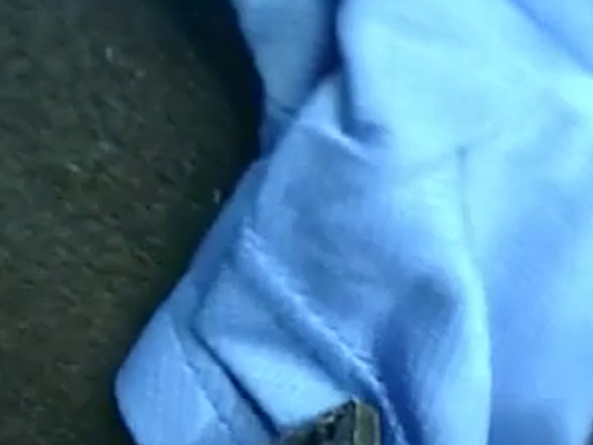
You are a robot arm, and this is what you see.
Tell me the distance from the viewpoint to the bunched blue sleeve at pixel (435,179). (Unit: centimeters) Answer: 11.9cm, roughly.
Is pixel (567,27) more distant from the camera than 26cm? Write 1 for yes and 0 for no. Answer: 0
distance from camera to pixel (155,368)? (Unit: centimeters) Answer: The depth is 13.2cm.
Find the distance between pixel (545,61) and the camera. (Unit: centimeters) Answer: That's 12.0cm.
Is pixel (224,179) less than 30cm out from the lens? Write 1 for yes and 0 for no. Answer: 1
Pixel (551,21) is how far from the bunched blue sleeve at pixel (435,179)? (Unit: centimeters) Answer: About 2.6cm.
